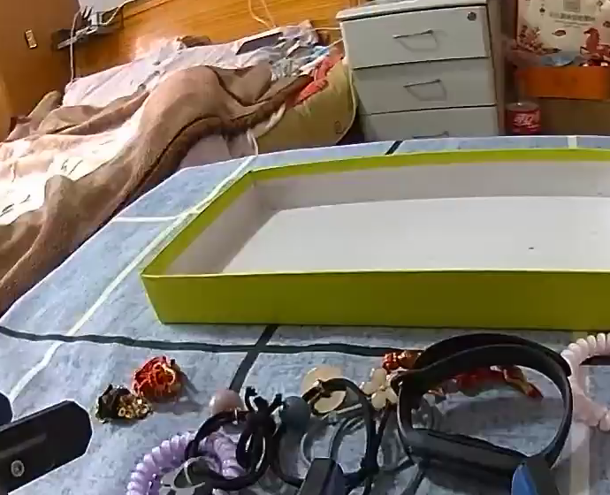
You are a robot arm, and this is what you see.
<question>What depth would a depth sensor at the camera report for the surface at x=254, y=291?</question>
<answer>Maybe 27.6cm.</answer>
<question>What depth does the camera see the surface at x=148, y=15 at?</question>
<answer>Maybe 209.5cm.</answer>
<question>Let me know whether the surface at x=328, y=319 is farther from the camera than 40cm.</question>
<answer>Nope.</answer>
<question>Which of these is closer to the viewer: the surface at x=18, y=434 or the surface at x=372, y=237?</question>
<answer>The surface at x=18, y=434 is nearer the lens.</answer>
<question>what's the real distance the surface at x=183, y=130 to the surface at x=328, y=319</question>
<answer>Estimated: 74.6cm.</answer>
